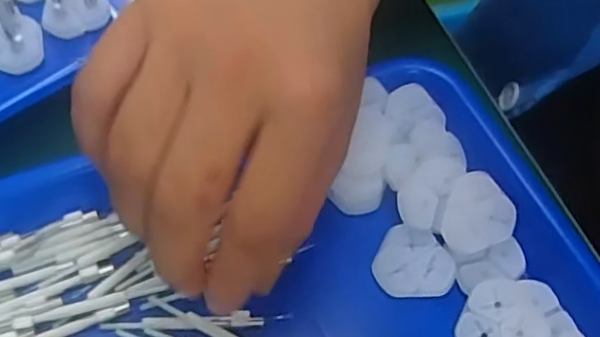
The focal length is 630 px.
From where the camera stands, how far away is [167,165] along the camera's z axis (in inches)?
8.03

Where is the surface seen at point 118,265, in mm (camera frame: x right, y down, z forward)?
(-82, 44, 285)

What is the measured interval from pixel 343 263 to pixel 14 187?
0.15m

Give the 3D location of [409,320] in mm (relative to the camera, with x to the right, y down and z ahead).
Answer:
(51, 71, 294)

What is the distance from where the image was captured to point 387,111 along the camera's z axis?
0.32 meters

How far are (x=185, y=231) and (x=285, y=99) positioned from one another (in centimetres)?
5.4

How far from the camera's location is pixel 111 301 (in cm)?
27.5

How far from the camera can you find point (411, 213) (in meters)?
0.29

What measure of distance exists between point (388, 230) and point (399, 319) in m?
0.04

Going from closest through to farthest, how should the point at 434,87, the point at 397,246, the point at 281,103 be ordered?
the point at 281,103, the point at 397,246, the point at 434,87

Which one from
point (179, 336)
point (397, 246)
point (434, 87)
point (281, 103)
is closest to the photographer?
point (281, 103)

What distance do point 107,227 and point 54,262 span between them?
2.8 cm

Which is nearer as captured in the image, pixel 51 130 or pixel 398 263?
pixel 398 263

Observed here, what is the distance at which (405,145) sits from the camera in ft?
1.02

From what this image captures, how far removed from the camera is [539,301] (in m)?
0.29

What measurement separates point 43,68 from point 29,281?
127 mm

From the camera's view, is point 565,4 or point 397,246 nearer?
point 397,246

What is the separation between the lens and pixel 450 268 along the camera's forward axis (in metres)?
0.29

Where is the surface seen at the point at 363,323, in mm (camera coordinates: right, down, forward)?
(30, 73, 294)

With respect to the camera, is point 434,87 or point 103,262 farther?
point 434,87

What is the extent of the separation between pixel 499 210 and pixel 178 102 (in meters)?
0.17

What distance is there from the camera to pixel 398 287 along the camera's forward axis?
286 millimetres

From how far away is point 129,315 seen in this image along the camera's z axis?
276mm
